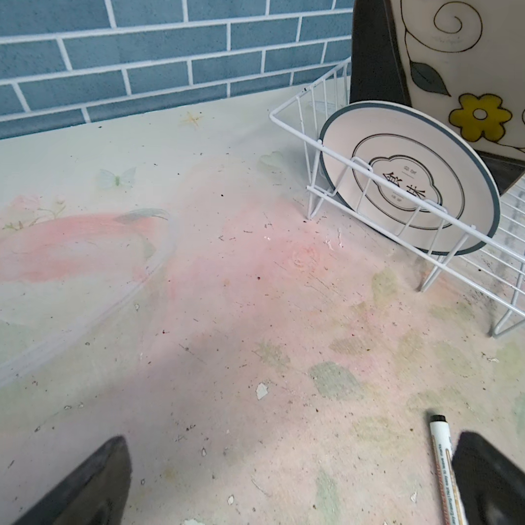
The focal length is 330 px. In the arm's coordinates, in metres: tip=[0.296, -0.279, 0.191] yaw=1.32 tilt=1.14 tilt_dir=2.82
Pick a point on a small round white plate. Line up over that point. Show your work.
Small round white plate: at (410, 148)
Where the gripper would land: (246, 504)
Error right in the image ≈ 0.113 m
Error up in the image ≈ 0.224 m
Image right, in the arm's axes = (cos(yaw), sin(yaw)) = (cos(1.32), sin(1.32)) = (0.248, 0.969)
Image up, in the arm's axes = (-sin(yaw), cos(yaw)) = (-0.969, 0.248)
Move = error right * image right + error up * image up = 0.113 * (0.248, 0.969) + 0.224 * (-0.969, 0.248) = (-0.189, 0.165) m
Target = tip + move = (0.296, -0.279) + (-0.189, 0.165) = (0.107, -0.114) m
Length of the move = sqrt((-0.189)^2 + 0.165^2) = 0.251 m
Lined up already (within 0.02 m)? 0.251 >= 0.02, so no
